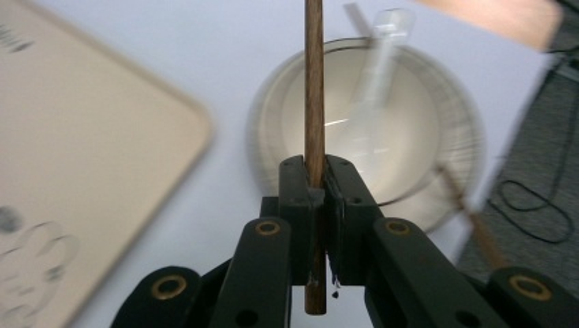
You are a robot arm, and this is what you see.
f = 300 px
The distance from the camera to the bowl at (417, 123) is 21.8 centimetres.
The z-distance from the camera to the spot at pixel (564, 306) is 5.1 centimetres.
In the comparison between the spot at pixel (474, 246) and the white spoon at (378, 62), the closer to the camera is the white spoon at (378, 62).
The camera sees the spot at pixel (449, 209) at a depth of 22.1 centimetres.
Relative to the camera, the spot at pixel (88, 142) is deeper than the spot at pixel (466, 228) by 3.7 centimetres.
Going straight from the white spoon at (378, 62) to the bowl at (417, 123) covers 5.3 centimetres.
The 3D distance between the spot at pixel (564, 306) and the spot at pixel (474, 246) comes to 94.6 centimetres.
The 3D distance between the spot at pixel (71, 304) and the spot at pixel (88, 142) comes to 14.1 centimetres.
